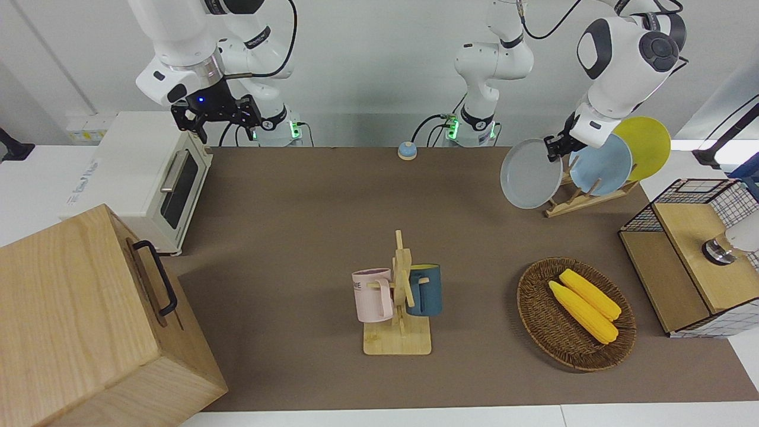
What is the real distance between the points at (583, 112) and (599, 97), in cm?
4.0
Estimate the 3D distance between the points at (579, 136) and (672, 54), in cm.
18.4
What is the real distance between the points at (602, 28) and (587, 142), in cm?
20.2
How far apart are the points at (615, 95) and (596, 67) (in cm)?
6.4
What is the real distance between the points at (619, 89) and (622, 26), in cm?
11.1
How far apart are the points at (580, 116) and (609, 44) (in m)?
0.13
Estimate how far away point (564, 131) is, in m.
0.80
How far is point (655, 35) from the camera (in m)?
0.60
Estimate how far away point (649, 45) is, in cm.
59.2
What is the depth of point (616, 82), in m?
0.64
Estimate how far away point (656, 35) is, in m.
0.60
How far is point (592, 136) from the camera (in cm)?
70.9
